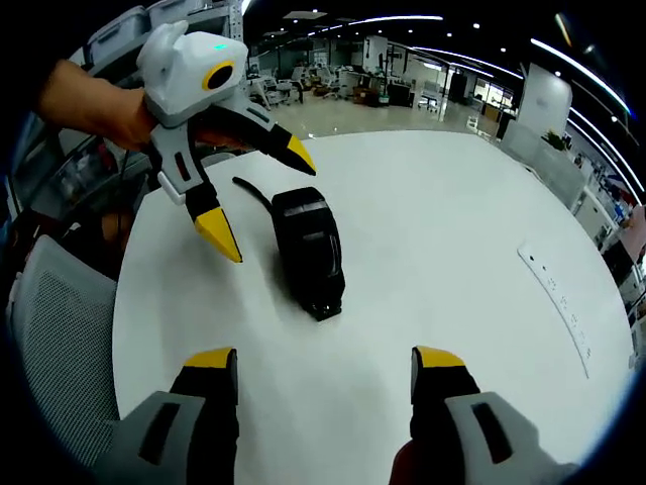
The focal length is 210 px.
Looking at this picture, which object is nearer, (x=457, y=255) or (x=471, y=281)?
(x=471, y=281)

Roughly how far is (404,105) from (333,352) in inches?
215.97

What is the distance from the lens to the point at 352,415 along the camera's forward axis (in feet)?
0.425

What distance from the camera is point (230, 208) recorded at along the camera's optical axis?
0.286m

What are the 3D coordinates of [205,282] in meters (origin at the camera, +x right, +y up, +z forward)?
(-0.134, -0.036, 0.206)

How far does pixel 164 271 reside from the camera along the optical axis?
212 millimetres

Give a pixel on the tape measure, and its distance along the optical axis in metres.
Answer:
(310, 247), 0.150 metres

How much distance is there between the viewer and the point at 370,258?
0.230 m

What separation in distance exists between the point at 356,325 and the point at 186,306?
6.92 inches

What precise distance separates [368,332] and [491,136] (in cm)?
576.1

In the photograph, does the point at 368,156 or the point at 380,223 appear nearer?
the point at 380,223

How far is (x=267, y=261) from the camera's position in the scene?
8.92 inches

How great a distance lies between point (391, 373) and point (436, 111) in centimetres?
576.5

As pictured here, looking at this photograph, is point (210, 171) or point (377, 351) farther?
point (210, 171)

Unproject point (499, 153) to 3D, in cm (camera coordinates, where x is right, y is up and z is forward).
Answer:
(66.1, 37.3, 55.9)

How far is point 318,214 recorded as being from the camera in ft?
0.501

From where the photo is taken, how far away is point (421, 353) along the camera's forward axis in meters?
0.080

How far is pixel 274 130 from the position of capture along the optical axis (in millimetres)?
181
